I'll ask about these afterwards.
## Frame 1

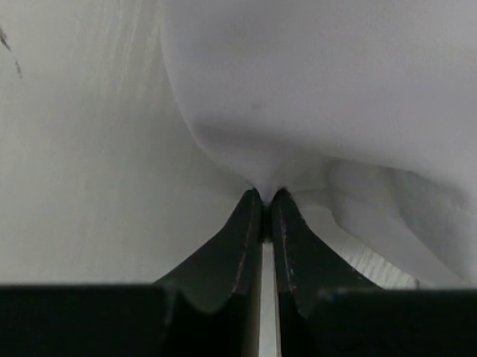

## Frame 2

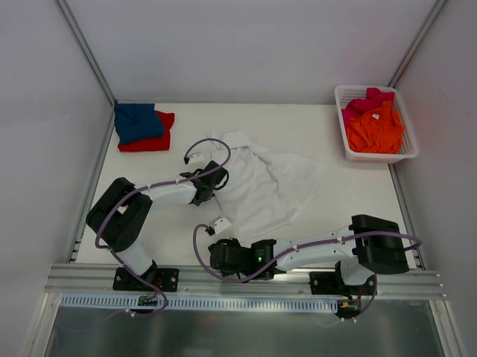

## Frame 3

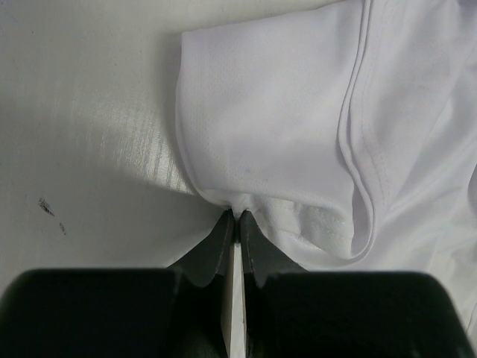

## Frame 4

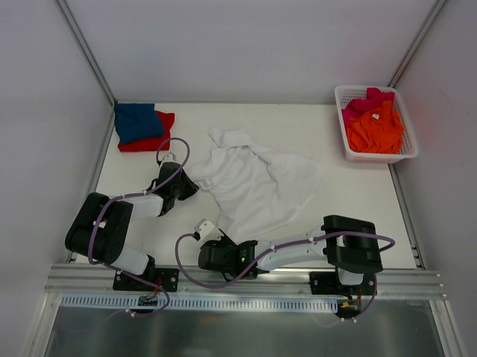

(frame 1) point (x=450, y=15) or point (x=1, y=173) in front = point (x=450, y=15)
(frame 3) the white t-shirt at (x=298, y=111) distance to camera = 16 cm
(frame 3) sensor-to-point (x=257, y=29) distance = 14 cm
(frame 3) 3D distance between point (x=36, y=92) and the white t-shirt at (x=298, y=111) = 12 cm
